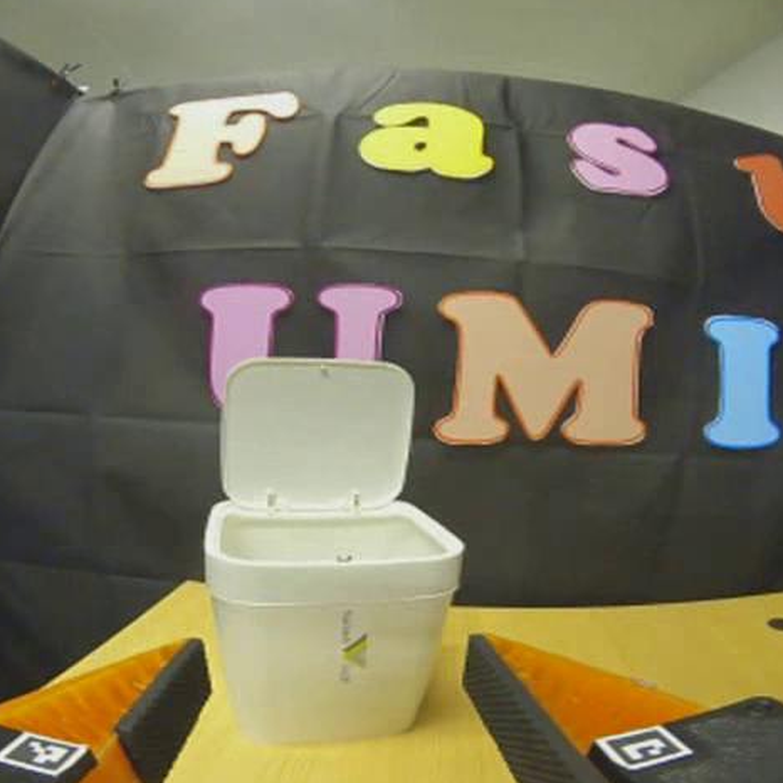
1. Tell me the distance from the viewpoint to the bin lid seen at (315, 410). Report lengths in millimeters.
516 mm
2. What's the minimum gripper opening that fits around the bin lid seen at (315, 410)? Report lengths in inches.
7.5 in
